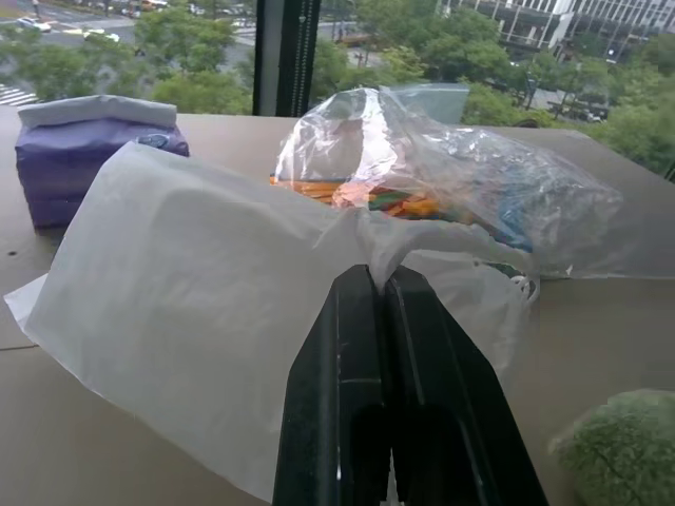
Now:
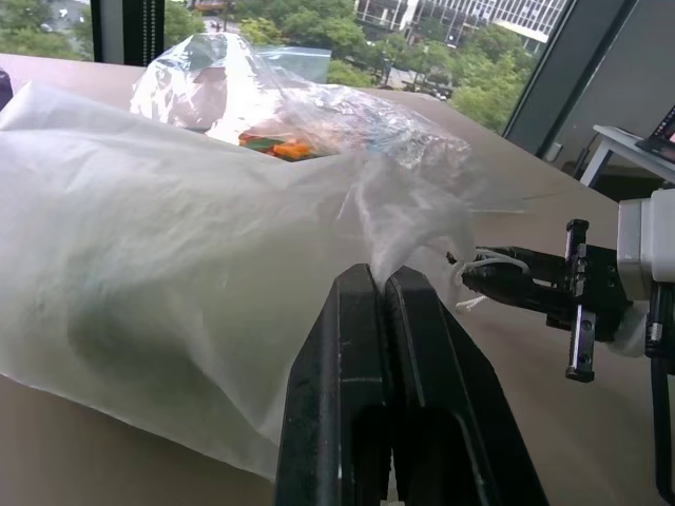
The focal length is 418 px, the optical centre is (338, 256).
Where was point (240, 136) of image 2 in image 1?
[372, 190]
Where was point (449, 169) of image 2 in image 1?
[596, 224]
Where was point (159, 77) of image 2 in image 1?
[303, 134]
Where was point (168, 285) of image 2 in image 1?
hidden
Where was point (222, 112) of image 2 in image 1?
[357, 163]
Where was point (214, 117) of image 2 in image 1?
[349, 169]
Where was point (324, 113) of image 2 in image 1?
[456, 162]
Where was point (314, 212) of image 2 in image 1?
hidden
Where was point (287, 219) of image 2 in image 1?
hidden
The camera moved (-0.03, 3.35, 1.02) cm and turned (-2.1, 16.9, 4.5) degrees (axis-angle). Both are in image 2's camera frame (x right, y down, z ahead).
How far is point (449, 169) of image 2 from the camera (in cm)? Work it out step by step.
In image 1: (596, 224)
Lens distortion: small
Without the rotation = (596, 224) rotated by (2.1, -16.9, -4.5) degrees = (446, 200)
Disparity in y = 200 - 169 = 31 px
Pixels from centre = 200 - 256 = -56 px
Depth = (focal length × move down - pixels from centre × move ahead) / disparity = (418 × 3.35 - (-56) × 1.02) / 31 = (1400.3 - (-57.12)) / 31 = 1457.42 / 31 = 47.0 cm
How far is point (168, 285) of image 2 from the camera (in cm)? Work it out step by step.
In image 1: hidden, so can't triangulate
Depth ≈ 11.8 cm
